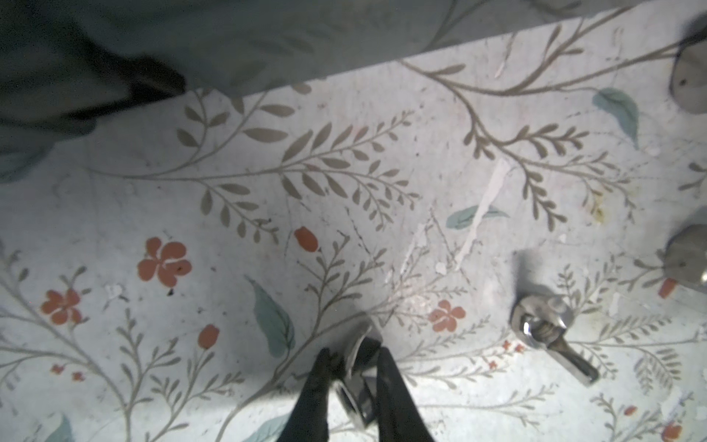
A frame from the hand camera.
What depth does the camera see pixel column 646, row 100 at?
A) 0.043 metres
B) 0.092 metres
B
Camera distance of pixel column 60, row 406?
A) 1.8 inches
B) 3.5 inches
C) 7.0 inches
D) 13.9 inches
B
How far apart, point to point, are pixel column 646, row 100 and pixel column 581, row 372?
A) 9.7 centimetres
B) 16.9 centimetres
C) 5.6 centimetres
A
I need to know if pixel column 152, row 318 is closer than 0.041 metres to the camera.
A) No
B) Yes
A
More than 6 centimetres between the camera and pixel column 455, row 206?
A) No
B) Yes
B
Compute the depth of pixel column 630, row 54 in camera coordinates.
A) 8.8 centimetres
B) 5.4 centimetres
A
